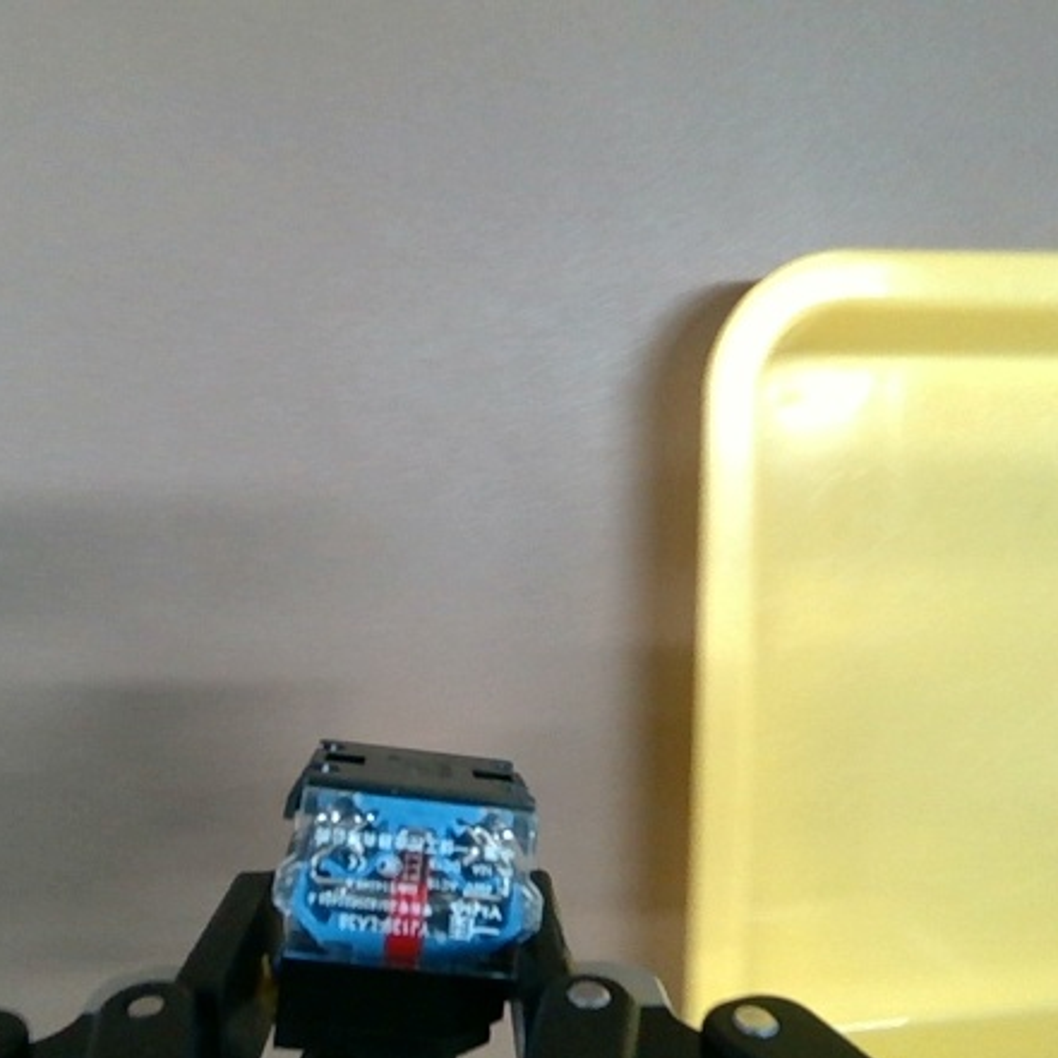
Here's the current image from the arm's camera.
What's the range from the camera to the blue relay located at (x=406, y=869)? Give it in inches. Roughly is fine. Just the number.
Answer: 5
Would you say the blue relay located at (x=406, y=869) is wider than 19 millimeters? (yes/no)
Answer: yes
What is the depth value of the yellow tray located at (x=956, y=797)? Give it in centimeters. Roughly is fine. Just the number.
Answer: 29
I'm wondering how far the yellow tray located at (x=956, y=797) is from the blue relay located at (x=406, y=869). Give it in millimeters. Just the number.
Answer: 238
